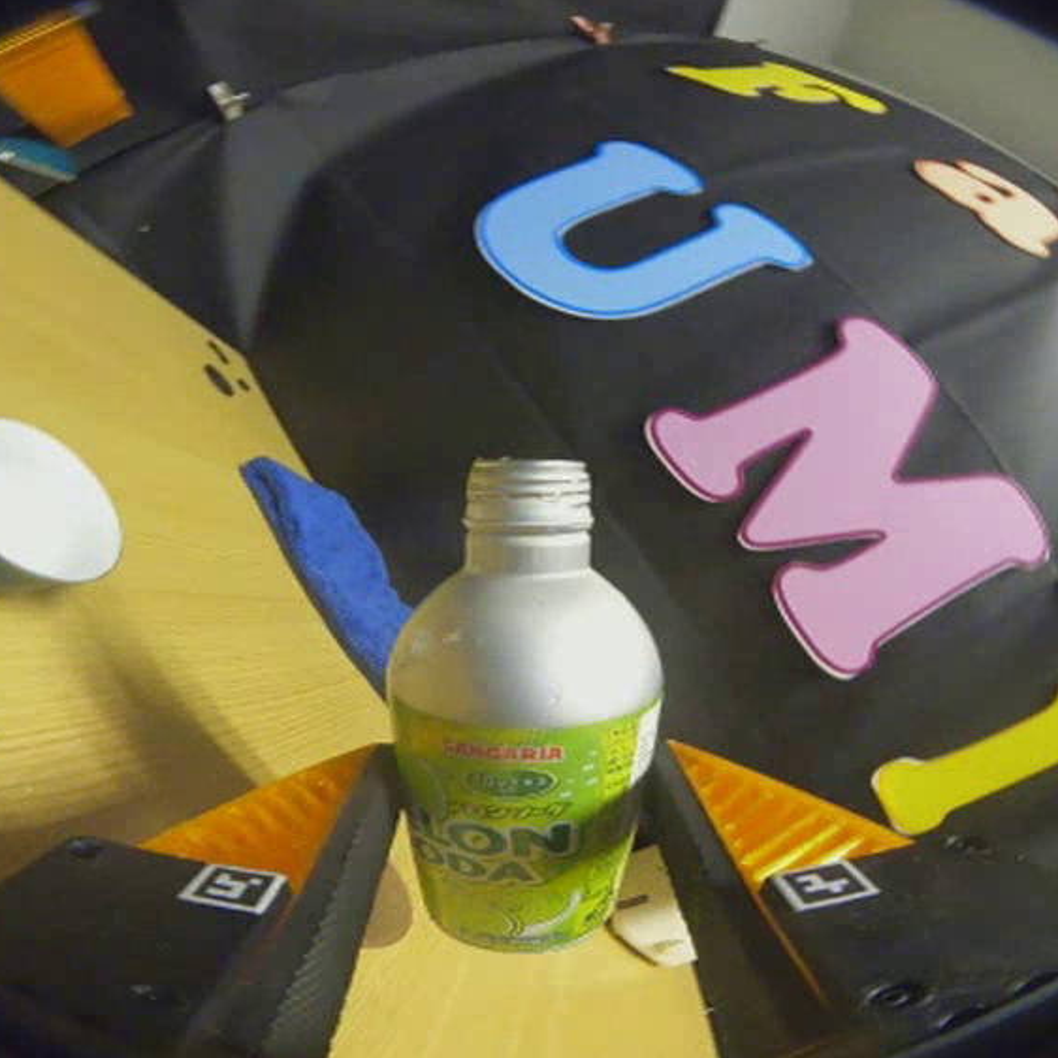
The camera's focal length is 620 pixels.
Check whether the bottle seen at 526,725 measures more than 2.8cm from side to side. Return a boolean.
True
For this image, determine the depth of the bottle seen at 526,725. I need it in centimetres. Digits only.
11.3
